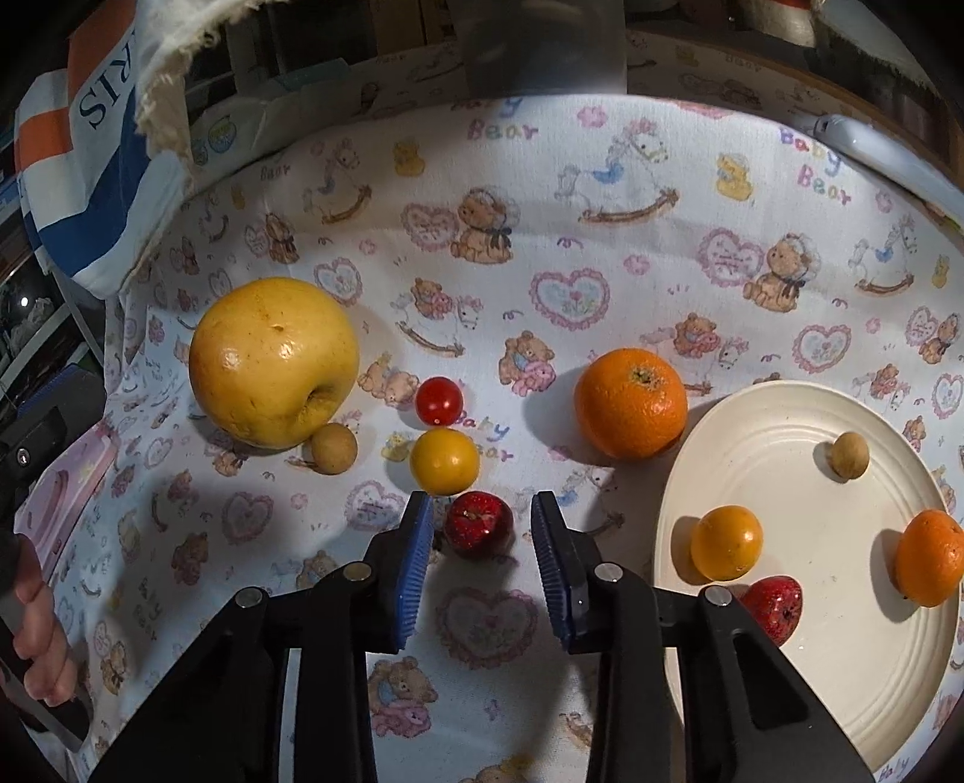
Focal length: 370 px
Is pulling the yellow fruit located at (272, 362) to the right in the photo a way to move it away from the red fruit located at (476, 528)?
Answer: No
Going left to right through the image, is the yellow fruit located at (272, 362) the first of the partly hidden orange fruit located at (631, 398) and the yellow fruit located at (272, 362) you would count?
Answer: Yes
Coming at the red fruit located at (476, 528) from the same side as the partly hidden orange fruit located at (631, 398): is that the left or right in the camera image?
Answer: Right
